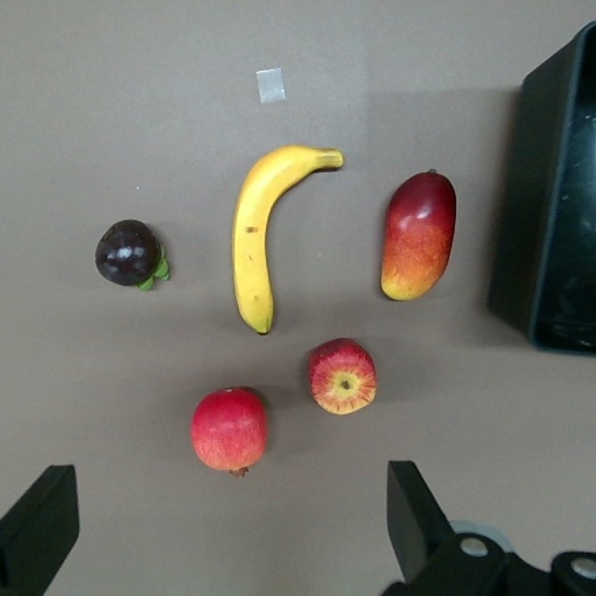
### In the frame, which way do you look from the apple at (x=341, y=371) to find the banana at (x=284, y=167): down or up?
Up

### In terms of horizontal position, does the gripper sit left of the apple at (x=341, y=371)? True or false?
True

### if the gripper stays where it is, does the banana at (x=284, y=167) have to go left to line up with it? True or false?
True

